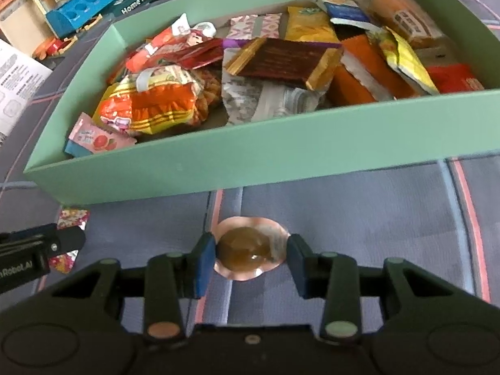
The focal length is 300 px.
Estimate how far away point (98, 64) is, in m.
0.311
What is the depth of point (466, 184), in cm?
15.9
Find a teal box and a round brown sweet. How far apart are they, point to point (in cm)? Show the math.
Teal box: at (419, 129), depth ≈ 15.3 cm
Round brown sweet: at (243, 249), depth ≈ 13.0 cm
Offset in the image plane ≈ 11.5 cm
Depth offset = 15.3 - 13.0 = 2.3 cm
Distance = √(offset in the image plane² + depth offset²) = √(11.5² + 2.3²) = 11.7 cm
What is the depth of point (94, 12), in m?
0.732
